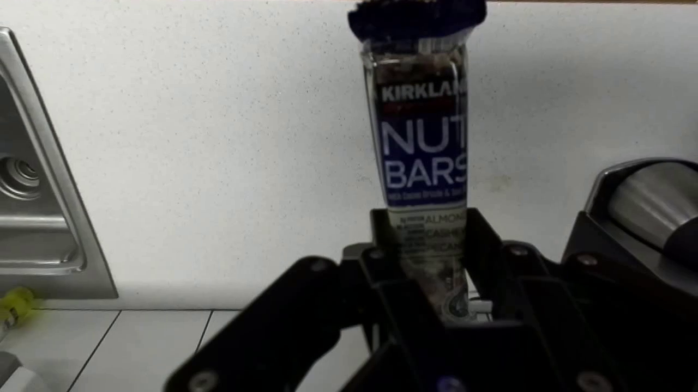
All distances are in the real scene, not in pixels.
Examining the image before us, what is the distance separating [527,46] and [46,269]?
0.990 meters

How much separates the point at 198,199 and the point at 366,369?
2.316 feet

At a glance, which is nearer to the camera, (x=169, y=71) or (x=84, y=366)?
(x=169, y=71)

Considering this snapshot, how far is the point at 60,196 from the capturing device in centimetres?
73.4

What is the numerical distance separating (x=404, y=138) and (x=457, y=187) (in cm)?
2.8

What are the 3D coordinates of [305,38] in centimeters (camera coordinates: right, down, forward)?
(-6.9, -23.2, 58.4)

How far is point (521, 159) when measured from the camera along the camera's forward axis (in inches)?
26.36

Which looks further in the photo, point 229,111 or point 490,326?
point 229,111

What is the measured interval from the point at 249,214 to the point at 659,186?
0.683m

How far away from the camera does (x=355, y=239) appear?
2.530ft

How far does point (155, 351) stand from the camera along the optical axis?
2.577 ft

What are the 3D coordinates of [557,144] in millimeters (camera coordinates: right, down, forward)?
(334, -85, 650)

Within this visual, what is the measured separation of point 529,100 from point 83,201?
2.611 ft

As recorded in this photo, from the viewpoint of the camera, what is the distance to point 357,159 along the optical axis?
0.683 metres

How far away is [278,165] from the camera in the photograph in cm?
69.2

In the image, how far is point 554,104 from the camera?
616mm

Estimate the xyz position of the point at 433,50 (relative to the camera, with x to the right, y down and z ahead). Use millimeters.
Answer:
(26, -48, 130)

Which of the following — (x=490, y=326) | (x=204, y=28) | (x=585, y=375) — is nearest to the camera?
(x=585, y=375)

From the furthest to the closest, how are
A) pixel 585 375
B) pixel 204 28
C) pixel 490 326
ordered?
pixel 204 28
pixel 490 326
pixel 585 375

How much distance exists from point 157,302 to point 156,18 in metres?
0.589

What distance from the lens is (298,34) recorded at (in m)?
0.582

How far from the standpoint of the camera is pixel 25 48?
603 mm

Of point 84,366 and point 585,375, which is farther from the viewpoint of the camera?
point 84,366
